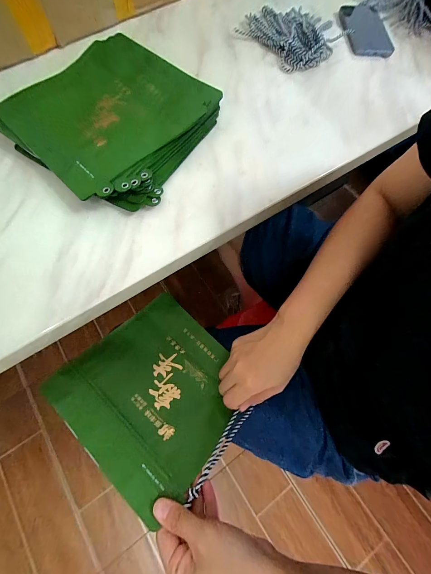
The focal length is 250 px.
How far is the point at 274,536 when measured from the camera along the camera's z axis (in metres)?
0.772

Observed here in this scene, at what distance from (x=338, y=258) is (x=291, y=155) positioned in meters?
0.167

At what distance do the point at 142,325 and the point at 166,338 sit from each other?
1.55 inches

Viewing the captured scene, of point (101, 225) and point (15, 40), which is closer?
point (101, 225)

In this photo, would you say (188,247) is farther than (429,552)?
No

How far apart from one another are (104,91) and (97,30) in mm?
218

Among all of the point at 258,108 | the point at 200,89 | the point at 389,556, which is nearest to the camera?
the point at 200,89

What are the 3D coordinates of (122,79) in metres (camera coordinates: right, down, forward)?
(-0.129, -0.286, 0.337)

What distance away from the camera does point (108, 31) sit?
1.396 feet

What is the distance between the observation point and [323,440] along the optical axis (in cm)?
34.4

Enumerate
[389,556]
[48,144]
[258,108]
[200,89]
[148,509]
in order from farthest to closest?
[389,556] > [258,108] > [200,89] > [48,144] > [148,509]

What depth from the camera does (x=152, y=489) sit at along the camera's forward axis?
26.2cm

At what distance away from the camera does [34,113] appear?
0.304 meters

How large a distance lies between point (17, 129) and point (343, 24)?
61.2 centimetres

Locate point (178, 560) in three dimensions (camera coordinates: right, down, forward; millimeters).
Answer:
(-33, 237, 228)

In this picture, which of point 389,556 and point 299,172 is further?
point 389,556

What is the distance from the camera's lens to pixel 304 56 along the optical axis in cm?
41.3

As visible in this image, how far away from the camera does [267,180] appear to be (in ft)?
1.123

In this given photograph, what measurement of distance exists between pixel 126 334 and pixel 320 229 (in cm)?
38.7

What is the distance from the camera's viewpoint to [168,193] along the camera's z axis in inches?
12.10

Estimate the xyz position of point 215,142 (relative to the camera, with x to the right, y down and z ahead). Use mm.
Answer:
(-1, -209, 358)

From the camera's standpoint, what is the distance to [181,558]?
229 millimetres

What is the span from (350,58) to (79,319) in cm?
63.3
